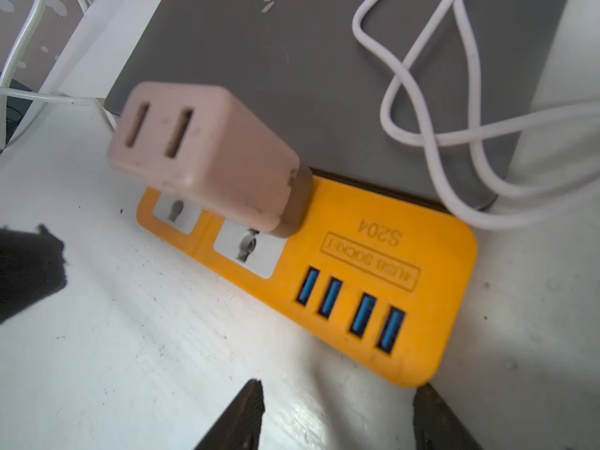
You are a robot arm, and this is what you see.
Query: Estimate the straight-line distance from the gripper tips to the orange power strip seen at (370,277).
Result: 4 centimeters
